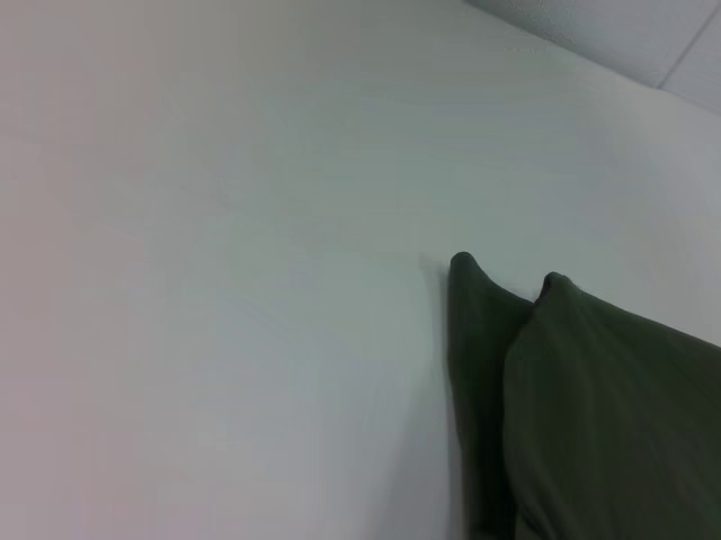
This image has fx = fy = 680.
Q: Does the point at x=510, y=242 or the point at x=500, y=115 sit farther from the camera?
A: The point at x=500, y=115 is the more distant one.
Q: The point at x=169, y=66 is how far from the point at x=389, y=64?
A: Just about 21.3 cm.
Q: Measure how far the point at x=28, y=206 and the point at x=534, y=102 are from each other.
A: Estimated: 49.5 cm.
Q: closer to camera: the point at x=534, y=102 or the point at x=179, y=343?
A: The point at x=179, y=343 is nearer the lens.
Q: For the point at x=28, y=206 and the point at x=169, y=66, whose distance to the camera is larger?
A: It would be the point at x=169, y=66.
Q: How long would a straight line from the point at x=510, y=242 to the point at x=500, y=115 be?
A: Straight line: 20.2 cm.
